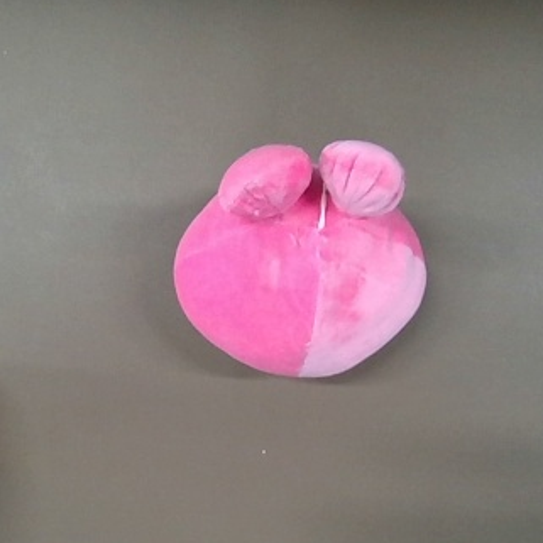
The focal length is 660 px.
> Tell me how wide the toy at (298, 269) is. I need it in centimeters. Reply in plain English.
The real width of the toy at (298, 269) is roughly 18 cm.
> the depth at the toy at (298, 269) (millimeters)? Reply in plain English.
The range from the camera to the toy at (298, 269) is 430 mm.
